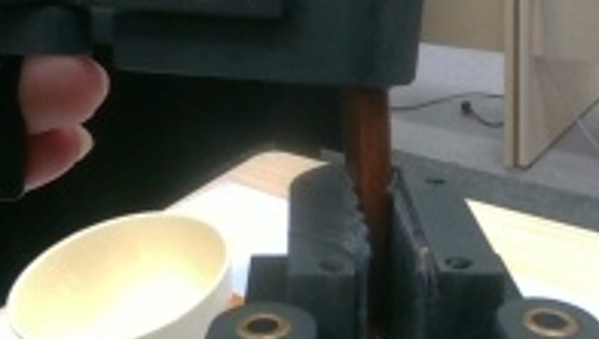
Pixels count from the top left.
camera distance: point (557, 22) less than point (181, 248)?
No.
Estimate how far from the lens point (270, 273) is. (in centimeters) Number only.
8.7
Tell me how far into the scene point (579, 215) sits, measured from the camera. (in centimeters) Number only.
161.9
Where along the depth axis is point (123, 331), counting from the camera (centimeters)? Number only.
40.5
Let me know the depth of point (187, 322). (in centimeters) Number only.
32.3
